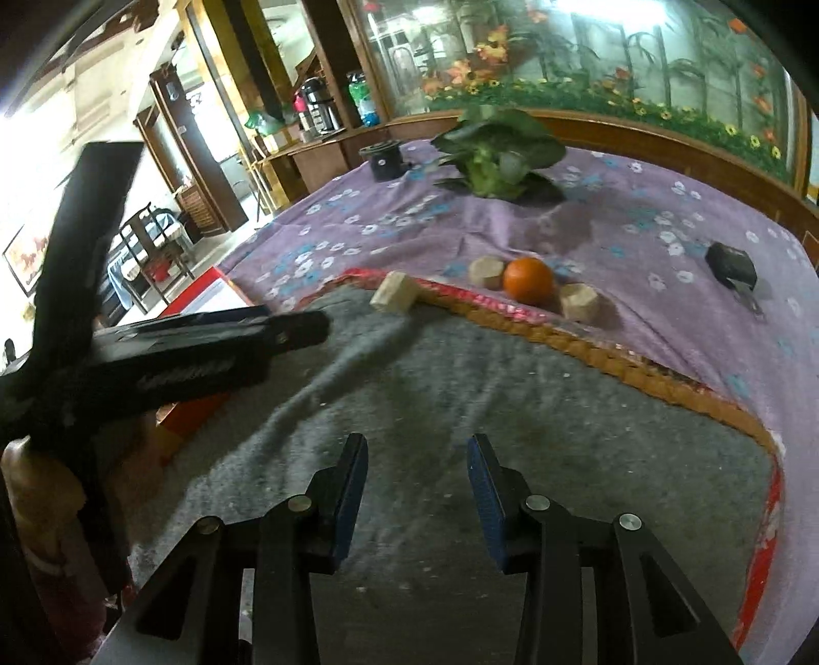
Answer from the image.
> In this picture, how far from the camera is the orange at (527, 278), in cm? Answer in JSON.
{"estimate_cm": 19.4}
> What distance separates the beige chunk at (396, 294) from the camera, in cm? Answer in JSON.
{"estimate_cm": 20.9}
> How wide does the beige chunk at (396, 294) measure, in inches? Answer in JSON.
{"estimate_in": 1.0}
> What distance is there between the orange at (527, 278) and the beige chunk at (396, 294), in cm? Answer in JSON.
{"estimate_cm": 8.8}
